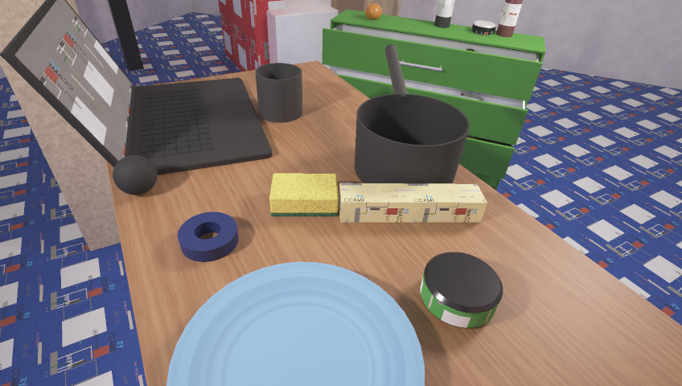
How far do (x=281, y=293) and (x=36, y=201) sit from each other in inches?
72.24

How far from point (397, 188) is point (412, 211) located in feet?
0.126

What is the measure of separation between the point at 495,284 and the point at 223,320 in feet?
0.945

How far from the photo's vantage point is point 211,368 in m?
0.370

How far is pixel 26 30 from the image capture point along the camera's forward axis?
530 millimetres

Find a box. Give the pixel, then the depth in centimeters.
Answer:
[411,203], 53.6 centimeters

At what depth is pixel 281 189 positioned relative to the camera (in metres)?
0.551

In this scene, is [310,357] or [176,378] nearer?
[176,378]

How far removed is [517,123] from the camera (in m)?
1.400

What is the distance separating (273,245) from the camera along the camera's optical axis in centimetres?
51.1

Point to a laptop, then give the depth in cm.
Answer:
(128, 111), 73.2 cm

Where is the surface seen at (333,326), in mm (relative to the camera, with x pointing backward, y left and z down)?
(-417, 8, 140)

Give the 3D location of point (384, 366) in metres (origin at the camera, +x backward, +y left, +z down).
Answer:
(-0.380, -0.041, 0.165)

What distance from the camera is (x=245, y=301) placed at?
0.426m

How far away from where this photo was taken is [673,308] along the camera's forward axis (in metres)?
1.452

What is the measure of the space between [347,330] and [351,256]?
0.356ft

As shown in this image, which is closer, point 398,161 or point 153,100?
point 398,161

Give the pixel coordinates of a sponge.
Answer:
(304, 195)

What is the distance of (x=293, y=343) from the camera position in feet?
1.312

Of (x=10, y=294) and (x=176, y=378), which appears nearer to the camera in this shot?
(x=176, y=378)
